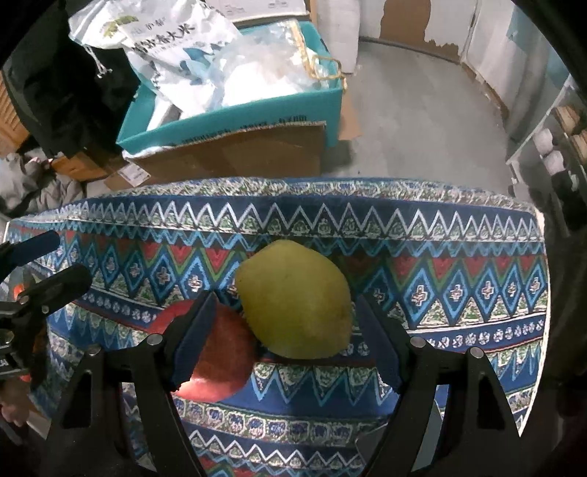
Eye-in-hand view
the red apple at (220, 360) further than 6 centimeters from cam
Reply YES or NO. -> YES
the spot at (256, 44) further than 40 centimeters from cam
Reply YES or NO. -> NO
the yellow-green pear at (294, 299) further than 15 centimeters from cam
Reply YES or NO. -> NO
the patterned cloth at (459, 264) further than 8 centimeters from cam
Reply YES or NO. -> YES
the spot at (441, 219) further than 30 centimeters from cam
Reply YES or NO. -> NO
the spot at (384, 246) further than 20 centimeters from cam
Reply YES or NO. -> NO
